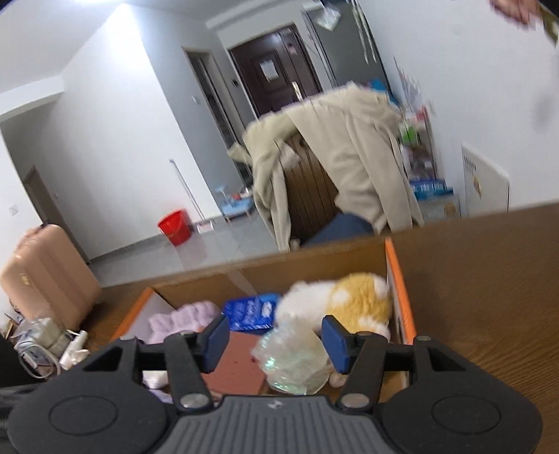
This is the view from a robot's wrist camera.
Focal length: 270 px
the depth at the surface at x=486, y=368?
Depth: 160 mm.
Which is nearer to the camera, would you say: the surface at x=153, y=436 or the surface at x=78, y=338?
The surface at x=153, y=436 is nearer.
How far is the surface at x=207, y=211 from me, looking through this camera?
It's 2866 mm away.
Between the surface at x=163, y=257 and the surface at x=269, y=80, what's closest to the camera?
The surface at x=163, y=257 is closer to the camera.
Work out how far the surface at x=362, y=285 is from the camera's viewpoint.
That's 234 mm.
From the surface at x=207, y=211, how far is the surface at x=362, y=285?
Around 2772 mm, point to point.
